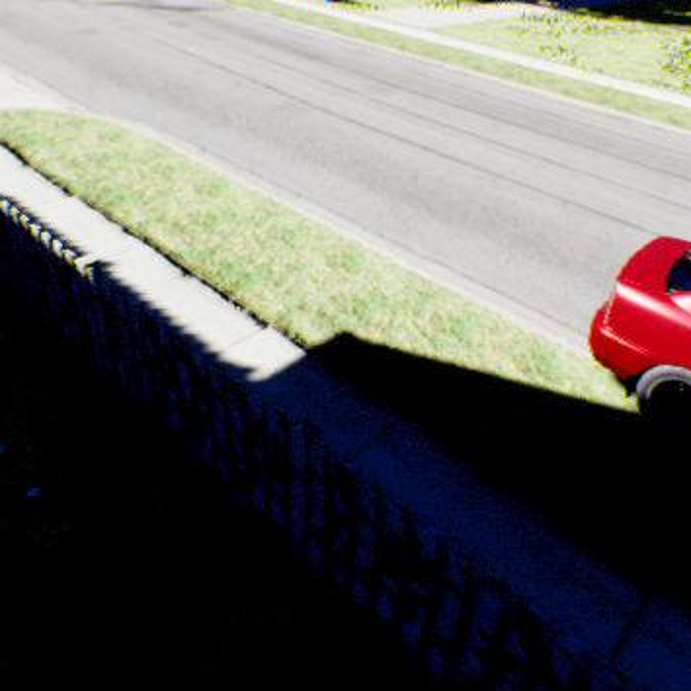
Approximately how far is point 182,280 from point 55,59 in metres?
10.3

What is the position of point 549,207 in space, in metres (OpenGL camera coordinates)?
(3.16, 2.13, -9.22)

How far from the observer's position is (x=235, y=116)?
11.8 m

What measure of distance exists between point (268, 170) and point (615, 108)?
876 centimetres

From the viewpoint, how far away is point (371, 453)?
5187 mm

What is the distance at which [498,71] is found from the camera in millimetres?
15600

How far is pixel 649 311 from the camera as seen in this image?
16.7 feet

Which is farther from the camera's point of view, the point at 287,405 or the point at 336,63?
the point at 336,63

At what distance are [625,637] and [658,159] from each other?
9938mm

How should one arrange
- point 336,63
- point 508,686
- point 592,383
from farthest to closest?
point 336,63, point 592,383, point 508,686

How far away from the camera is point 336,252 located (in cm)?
767

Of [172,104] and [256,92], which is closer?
[172,104]

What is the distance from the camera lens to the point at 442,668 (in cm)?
369

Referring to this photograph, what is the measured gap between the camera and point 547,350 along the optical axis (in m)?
6.29

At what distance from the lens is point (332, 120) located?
1197cm

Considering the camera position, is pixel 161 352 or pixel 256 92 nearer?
pixel 161 352

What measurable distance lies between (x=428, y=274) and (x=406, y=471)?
2992 mm

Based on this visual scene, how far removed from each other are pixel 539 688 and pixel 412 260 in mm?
5441

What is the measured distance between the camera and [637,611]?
419 centimetres

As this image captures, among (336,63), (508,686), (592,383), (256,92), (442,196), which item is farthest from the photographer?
(336,63)

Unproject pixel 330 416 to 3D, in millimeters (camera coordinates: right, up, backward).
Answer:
(-104, -582, -5500)

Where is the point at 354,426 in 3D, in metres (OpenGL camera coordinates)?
(0.09, -0.66, -5.42)

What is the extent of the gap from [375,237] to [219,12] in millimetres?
15957
